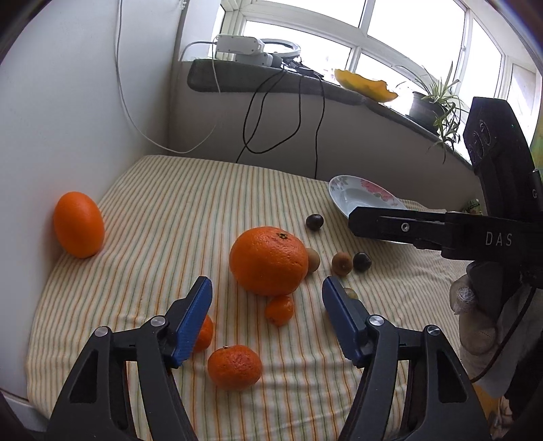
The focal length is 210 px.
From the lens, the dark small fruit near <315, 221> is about 27.8 centimetres away.
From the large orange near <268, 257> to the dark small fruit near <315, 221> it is 13.2 centimetres.
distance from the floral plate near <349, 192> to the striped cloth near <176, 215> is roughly 29.4 centimetres
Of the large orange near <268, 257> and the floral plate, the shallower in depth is the large orange.
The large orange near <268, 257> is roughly 7.0 centimetres across.
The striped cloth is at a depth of 25.1 centimetres.
